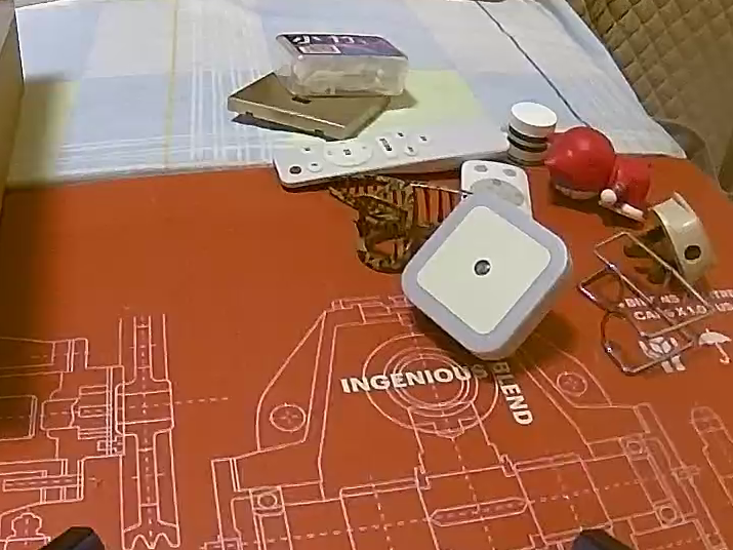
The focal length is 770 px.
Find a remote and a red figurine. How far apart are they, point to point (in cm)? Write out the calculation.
Remote: at (401, 150), depth ≈ 45.5 cm
Red figurine: at (583, 163), depth ≈ 43.1 cm
Offset in the image plane ≈ 10.8 cm
Depth offset = 45.5 − 43.1 = 2.4 cm
Total distance = √(offset in the image plane² + depth offset²) = √(10.8² + 2.4²) = 11.1 cm
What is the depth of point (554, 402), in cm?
33.6
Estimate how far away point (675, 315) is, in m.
0.386
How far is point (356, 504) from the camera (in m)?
0.291
